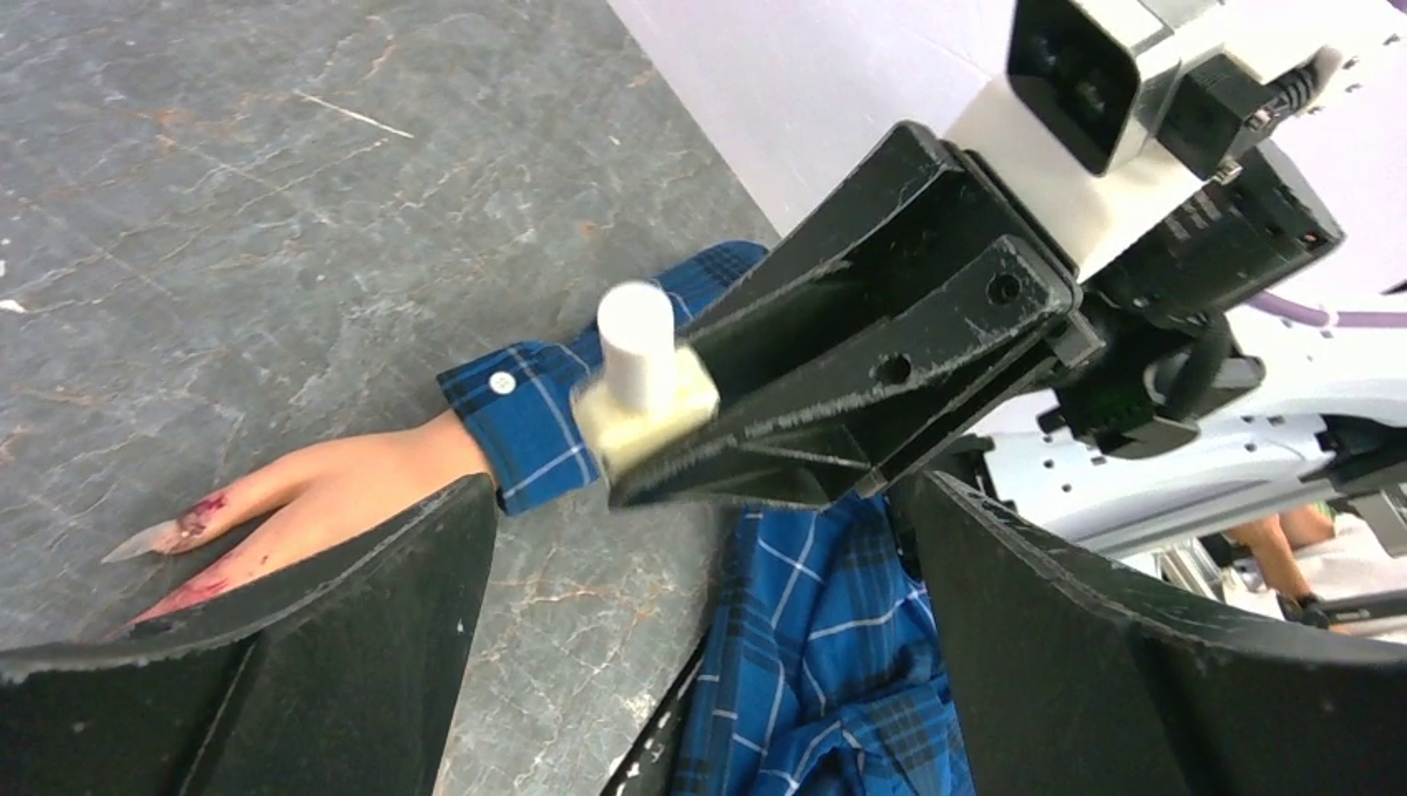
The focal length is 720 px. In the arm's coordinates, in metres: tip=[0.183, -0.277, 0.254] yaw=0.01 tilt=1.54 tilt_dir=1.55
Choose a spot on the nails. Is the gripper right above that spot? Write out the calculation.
Nails: at (166, 534)
Spot straight below the gripper: (335, 715)
Gap right in the picture ≈ -0.084 m
Gap up in the picture ≈ 0.049 m
Picture right, in the arm's axes = (cos(yaw), sin(yaw)) = (cos(0.01), sin(0.01)) = (1.000, 0.010)
Picture up, in the arm's axes = (-sin(yaw), cos(yaw)) = (-0.010, 1.000)
Move = gap right * picture right + gap up * picture up = -0.084 * (1.000, 0.010) + 0.049 * (-0.010, 1.000) = (-0.084, 0.048) m
Goal = tip + move = (0.183, -0.277) + (-0.084, 0.048) = (0.099, -0.229) m
Length of the move = sqrt((-0.084)^2 + 0.048^2) = 0.097 m
Lined up (within 0.02 m)? 0.097 >= 0.02, so no
